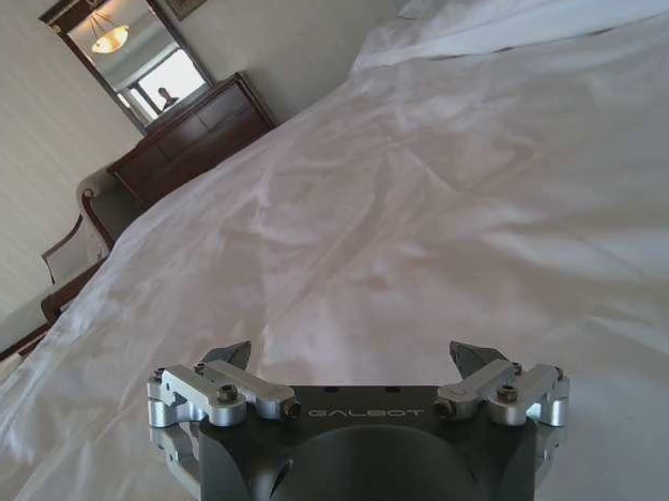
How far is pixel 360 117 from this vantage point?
0.820 meters

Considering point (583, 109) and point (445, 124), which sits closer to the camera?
point (583, 109)

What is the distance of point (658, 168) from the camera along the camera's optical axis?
261mm

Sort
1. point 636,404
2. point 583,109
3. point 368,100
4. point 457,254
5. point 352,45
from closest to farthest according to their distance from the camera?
point 636,404 < point 457,254 < point 583,109 < point 368,100 < point 352,45

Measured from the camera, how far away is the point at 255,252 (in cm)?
60.2

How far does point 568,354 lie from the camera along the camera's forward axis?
0.202 metres

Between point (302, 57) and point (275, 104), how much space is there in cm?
40.9

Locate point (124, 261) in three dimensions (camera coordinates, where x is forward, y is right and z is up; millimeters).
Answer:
(1046, -527, -28)

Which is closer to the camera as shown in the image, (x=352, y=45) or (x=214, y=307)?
(x=214, y=307)

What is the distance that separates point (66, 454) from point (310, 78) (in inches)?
129.02

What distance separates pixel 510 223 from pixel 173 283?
536 mm

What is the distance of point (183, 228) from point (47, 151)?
3.111m

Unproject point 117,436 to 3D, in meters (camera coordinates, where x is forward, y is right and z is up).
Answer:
(0.391, -0.205, -0.176)

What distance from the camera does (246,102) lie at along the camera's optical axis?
2879 mm

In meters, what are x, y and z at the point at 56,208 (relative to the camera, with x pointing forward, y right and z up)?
(3.471, -2.330, 0.355)

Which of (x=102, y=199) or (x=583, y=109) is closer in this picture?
(x=583, y=109)

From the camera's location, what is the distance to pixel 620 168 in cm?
28.1

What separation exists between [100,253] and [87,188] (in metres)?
0.509

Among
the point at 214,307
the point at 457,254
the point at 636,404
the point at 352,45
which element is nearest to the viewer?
the point at 636,404

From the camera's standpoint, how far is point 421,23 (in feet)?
3.622

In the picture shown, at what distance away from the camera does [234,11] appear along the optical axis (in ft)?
10.018

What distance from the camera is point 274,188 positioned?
0.749 metres

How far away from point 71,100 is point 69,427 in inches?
135.44
